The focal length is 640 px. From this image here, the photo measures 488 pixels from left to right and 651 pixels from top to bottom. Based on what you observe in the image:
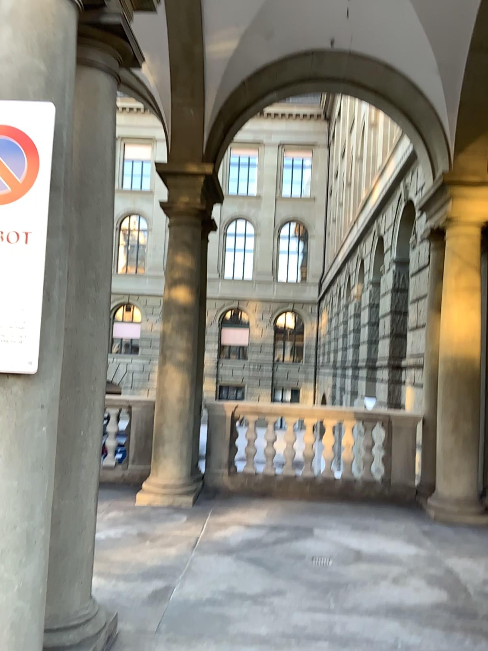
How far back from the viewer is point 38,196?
237 cm

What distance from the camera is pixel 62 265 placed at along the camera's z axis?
116 inches

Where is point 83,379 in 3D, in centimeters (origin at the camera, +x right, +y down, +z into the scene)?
(-77, 26, 308)

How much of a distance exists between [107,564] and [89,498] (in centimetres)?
153

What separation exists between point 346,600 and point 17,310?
279 centimetres

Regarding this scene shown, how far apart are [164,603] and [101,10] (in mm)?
3202

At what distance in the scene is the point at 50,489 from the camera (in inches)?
103

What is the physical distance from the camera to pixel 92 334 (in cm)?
310

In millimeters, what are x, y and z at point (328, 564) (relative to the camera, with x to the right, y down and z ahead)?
(620, 1751, 4676)

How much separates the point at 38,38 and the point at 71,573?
240 centimetres

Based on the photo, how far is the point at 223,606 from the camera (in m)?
3.77

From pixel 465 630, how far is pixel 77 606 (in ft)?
6.94

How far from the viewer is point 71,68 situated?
264 cm

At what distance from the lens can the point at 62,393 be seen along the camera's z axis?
9.83 feet

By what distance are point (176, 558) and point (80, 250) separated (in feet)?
8.59

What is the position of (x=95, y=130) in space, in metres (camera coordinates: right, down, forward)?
(-0.75, -0.98, 3.21)

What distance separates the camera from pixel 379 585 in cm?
424

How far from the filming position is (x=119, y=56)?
327 cm
